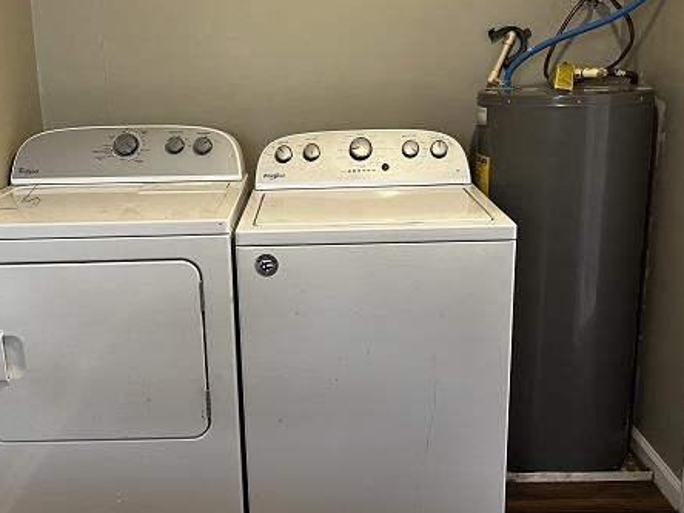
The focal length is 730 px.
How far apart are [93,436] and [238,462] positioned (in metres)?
0.35

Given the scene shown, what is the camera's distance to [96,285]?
5.30ft

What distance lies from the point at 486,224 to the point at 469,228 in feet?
0.14

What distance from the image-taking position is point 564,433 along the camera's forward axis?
2112 millimetres

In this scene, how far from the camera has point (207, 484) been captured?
1.76 m

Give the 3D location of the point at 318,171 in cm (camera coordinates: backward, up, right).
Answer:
(-205, 24, -7)

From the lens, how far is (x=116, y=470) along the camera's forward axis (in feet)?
5.72

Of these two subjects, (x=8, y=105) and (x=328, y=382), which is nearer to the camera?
(x=328, y=382)

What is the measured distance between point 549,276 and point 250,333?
834mm

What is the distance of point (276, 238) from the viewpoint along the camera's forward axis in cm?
159

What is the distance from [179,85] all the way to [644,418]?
1.72 metres

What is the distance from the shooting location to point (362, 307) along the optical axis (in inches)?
64.8

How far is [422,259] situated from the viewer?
1623 mm

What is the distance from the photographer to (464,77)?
2291 millimetres

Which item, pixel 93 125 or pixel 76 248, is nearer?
pixel 76 248

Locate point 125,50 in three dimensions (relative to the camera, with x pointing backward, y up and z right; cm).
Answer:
(-224, 64, -67)

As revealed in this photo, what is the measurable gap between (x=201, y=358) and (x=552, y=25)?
146 centimetres

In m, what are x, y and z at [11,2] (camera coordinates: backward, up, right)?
(-2.06, 0.74, -0.96)

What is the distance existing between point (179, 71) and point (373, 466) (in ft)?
4.32

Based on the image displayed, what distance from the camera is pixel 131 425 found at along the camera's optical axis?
1711 mm

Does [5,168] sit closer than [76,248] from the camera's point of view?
No
